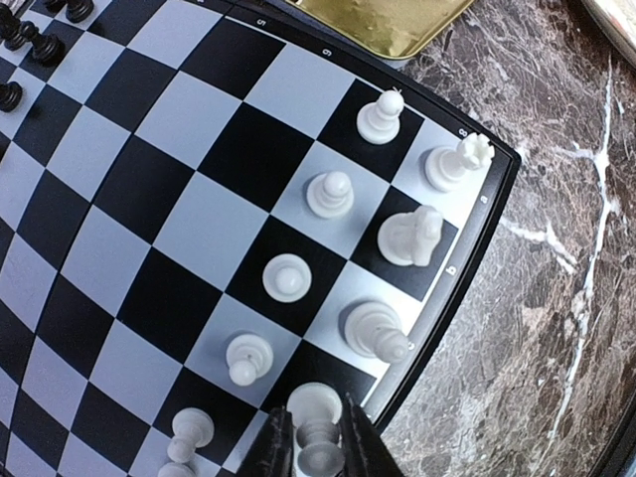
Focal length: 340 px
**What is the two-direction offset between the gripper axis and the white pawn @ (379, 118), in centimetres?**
2.1 cm to the right, 8.0 cm up

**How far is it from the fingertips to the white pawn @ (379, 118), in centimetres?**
10.0 cm

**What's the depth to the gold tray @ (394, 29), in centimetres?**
14.0 cm

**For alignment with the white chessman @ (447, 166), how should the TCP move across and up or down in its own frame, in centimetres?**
4.6 cm to the right, 6.5 cm up

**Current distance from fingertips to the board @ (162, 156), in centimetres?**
10.5 cm

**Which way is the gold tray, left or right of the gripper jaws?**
right

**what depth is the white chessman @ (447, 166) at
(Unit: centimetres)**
11.2 cm

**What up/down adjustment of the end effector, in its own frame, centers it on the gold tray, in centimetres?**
12.3 cm up

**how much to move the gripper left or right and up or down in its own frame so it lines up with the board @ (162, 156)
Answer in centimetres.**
5.7 cm to the left, 6.8 cm up

